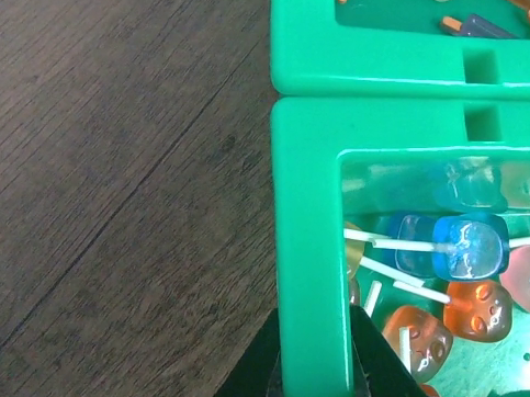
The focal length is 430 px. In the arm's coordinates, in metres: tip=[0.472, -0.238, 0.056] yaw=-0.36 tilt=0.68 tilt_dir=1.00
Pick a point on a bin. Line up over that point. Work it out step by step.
Bin: at (357, 160)
Spot straight below the gripper: (318, 332)
Gap right in the image ≈ 0.001 m
Gap up in the image ≈ 0.030 m
Image right, in the arm's axes = (cos(yaw), sin(yaw)) = (cos(-0.36), sin(-0.36)) = (0.936, -0.352)
Image up, in the arm's axes = (-sin(yaw), cos(yaw)) = (0.352, 0.936)
Move = gap right × image right + gap up × image up = 0.001 × (0.936, -0.352) + 0.030 × (0.352, 0.936) = (0.011, 0.028) m
New position = tip + move = (0.472, -0.238) + (0.011, 0.028) = (0.483, -0.210) m
Length of the move = √(0.011² + 0.028²) = 0.030 m
Lined up to begin with (within 0.02 m)? 0.030 ≥ 0.02, so no
